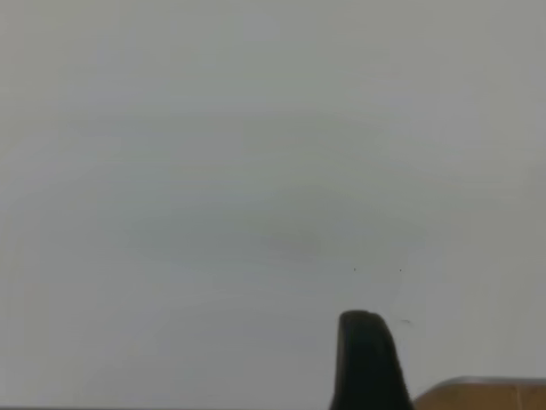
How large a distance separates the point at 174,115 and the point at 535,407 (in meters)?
0.827

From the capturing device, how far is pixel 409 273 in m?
0.501

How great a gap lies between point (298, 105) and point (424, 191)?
0.121 m

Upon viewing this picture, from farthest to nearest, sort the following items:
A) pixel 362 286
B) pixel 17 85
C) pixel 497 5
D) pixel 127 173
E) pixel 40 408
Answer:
pixel 497 5, pixel 17 85, pixel 127 173, pixel 362 286, pixel 40 408

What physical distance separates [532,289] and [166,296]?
25.5cm

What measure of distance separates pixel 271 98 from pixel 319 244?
13.3 cm

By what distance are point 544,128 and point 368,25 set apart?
16.5 cm

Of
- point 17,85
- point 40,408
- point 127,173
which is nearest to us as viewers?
point 40,408

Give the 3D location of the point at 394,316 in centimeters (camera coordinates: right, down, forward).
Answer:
(8.4, 7.7, 48.7)

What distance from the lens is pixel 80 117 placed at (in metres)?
0.556

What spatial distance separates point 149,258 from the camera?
0.504 metres

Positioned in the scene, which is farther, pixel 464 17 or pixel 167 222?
pixel 464 17

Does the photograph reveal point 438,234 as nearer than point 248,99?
Yes

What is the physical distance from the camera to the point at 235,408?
459 mm

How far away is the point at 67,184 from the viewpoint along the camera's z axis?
1.739ft

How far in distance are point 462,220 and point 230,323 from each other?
0.186 meters

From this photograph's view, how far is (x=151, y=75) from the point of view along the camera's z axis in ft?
1.884

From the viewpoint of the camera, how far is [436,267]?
503 mm

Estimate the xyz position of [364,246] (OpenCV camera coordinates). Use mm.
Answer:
(67, 30, 510)

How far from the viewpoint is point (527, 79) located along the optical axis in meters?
0.574

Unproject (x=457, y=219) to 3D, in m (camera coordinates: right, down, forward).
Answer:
(0.135, 0.011, 0.519)

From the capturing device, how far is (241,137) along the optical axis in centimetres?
54.9

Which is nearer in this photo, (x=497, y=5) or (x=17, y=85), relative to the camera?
(x=17, y=85)
